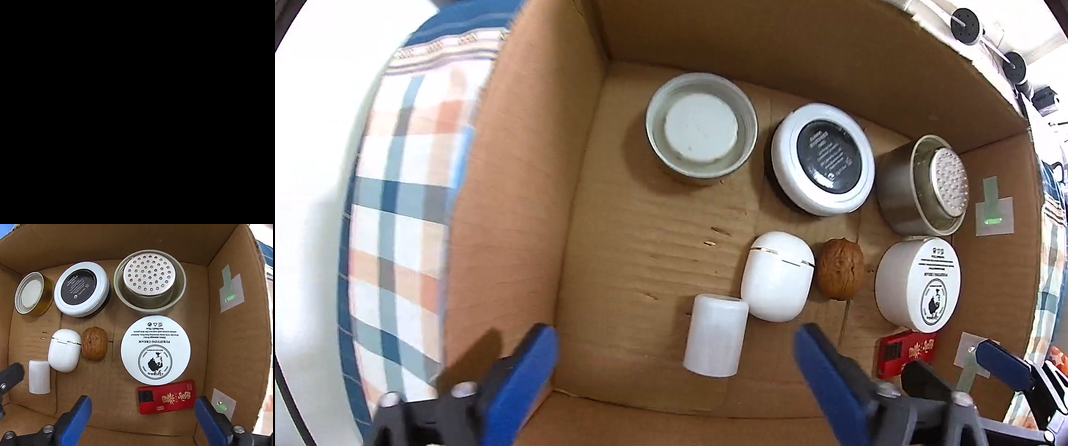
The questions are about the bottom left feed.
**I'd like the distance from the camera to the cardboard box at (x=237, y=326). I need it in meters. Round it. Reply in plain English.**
From the lens, the cardboard box at (x=237, y=326) is about 0.11 m away.

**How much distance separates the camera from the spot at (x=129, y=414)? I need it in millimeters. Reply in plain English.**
From the viewpoint of this photo, the spot at (x=129, y=414) is 173 mm away.

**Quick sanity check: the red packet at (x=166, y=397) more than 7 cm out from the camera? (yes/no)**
yes

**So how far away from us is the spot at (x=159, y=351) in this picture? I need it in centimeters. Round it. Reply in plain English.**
Along the camera's viewing axis, the spot at (x=159, y=351) is 14 cm out.

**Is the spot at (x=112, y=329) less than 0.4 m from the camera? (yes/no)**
yes

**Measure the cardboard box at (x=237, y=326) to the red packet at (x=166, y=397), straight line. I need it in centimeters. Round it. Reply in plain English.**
The vector from the cardboard box at (x=237, y=326) to the red packet at (x=166, y=397) has a length of 11 cm.

